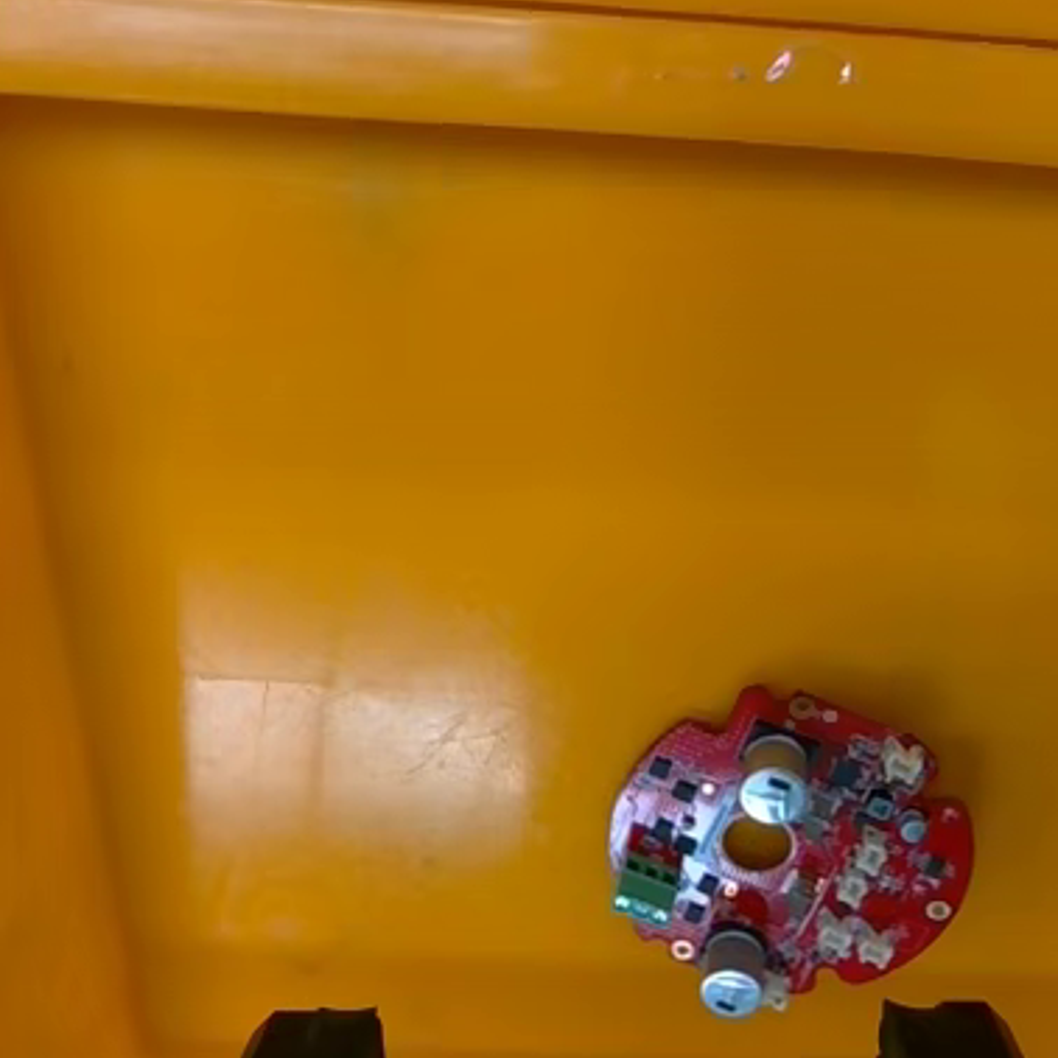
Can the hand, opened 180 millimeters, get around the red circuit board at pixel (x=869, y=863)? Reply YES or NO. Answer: YES
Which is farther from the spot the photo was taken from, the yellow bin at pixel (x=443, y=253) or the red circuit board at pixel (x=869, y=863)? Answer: Farther: the red circuit board
